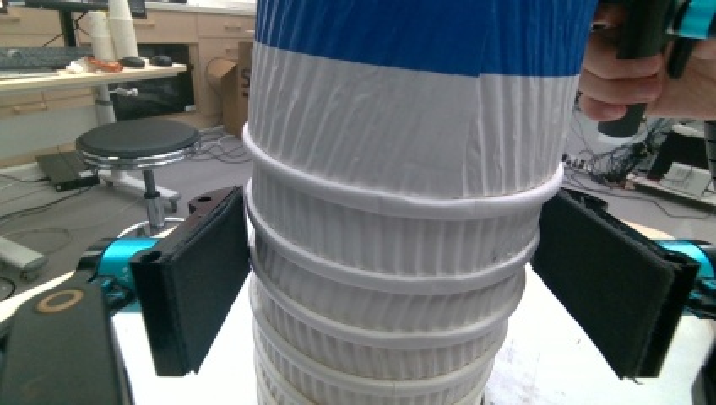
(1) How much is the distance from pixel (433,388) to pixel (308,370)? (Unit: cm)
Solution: 2.7 cm.
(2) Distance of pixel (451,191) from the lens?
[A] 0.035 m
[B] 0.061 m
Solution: B
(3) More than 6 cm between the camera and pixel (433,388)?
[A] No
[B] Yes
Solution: B
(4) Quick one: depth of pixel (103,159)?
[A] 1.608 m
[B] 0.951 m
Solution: B
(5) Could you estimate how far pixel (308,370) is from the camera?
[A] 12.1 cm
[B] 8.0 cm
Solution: B
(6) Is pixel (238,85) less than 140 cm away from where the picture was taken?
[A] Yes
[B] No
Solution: B
